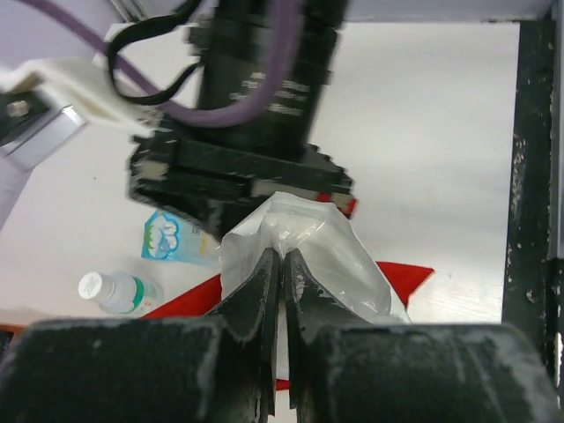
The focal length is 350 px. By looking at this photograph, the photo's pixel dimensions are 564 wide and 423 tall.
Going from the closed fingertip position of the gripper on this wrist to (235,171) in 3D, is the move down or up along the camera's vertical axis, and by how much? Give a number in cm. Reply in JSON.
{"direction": "up", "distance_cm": 3.5}

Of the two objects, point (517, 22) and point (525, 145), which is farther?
point (517, 22)

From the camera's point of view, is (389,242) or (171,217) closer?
(389,242)

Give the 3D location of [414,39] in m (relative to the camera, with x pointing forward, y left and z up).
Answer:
(0.489, -0.182, 0.246)

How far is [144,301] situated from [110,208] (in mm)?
178

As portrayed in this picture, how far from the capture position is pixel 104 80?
14.2 cm

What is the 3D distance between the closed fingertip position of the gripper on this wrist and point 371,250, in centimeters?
26.7

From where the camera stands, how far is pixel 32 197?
1.794 ft

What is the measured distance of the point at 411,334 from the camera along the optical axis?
34mm

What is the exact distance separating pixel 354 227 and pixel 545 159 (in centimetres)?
23.7

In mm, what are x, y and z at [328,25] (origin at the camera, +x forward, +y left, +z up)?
(133, -16, 73)

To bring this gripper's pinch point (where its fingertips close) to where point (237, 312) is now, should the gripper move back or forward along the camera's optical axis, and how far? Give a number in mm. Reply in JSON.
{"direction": "back", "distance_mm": 67}

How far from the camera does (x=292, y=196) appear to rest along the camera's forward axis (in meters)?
0.145

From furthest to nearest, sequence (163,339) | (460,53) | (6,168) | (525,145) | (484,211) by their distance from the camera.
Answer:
(6,168) → (460,53) → (525,145) → (484,211) → (163,339)

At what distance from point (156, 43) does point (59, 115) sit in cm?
56.9

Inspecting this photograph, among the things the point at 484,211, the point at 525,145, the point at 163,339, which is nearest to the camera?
the point at 163,339

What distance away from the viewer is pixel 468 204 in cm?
39.0

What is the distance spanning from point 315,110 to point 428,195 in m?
0.297

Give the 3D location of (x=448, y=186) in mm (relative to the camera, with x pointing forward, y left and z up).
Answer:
(402, -190, 29)

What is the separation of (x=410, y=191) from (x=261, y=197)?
1.008 ft

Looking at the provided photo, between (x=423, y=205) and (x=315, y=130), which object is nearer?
(x=423, y=205)

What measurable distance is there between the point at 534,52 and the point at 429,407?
1.893 ft

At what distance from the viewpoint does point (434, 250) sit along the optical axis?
0.380 m

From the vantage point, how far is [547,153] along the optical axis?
15.76 inches

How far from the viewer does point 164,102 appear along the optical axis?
0.148 metres

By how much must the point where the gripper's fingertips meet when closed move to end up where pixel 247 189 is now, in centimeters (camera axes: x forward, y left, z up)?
(0.2, 1.5, 2.8)

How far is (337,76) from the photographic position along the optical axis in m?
0.497
